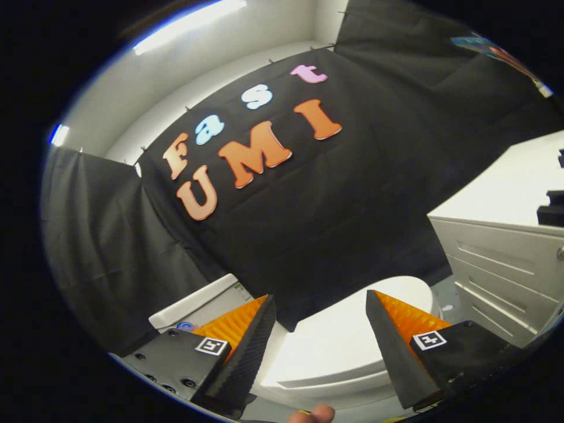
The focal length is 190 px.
[request] If I drew a straight line from the white tank at pixel 196,302 to the spot at pixel 437,274, how long would it be? In centimetres, please.
[reply] That's roughly 134.8 cm.
[request] Tell me the distance between the camera and the white tank at pixel 196,302. In centimetres, please.
[reply] Maybe 41.9 cm.
[request] am i right that the spot at pixel 179,203 is further from camera than the spot at pixel 303,160
Answer yes or no.
[reply] Yes.
[request] Say how far the spot at pixel 234,103 is from the spot at pixel 303,160. In centimetres, please.
[reply] approx 68.6 cm
[request] Are the camera and the spot at pixel 258,247 separated by more than 300 cm? Answer yes or no.
[reply] No.
